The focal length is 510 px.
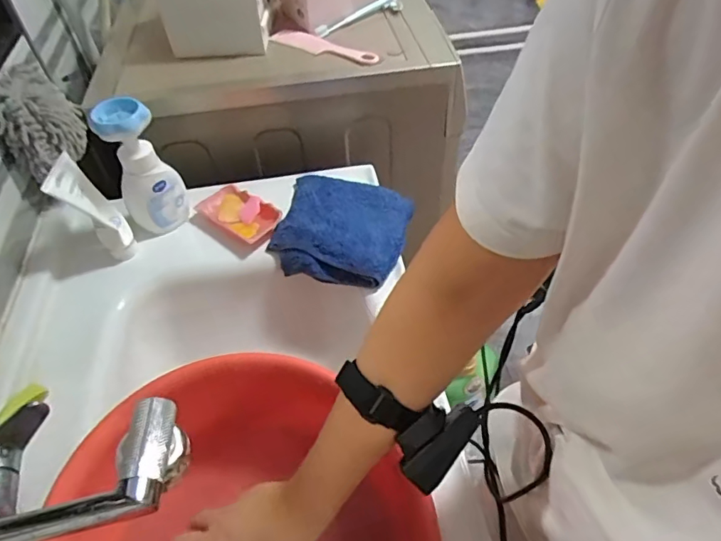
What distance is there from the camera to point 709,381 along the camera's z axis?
0.215 m

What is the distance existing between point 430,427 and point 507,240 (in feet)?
0.529

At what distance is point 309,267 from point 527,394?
35.5cm

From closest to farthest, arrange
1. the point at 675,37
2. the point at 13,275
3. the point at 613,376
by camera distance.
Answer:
the point at 675,37
the point at 613,376
the point at 13,275

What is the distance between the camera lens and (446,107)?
0.882 meters

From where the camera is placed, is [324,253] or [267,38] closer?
[324,253]

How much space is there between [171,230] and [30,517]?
48.7 cm

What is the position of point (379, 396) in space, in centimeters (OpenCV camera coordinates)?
(1.4, 9.3, 37.5)

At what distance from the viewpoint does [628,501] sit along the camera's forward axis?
306mm

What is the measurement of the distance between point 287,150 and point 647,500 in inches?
29.57

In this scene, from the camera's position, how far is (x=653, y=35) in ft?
0.633

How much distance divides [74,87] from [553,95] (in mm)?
874

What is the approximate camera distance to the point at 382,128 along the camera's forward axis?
34.77 inches

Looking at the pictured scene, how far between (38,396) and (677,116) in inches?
24.48

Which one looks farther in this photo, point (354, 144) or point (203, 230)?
point (354, 144)

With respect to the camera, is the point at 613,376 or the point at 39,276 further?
the point at 39,276

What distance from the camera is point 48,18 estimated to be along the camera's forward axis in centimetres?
85.0

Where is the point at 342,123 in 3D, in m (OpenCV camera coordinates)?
(-0.031, -0.253, 0.873)

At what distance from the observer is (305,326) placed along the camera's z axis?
78.8 centimetres

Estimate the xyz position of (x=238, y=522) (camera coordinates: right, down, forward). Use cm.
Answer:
(-10.1, 20.7, 41.7)

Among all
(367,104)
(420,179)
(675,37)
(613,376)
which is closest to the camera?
(675,37)

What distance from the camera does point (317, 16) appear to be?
0.916 m

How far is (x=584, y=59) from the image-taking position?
0.216 metres
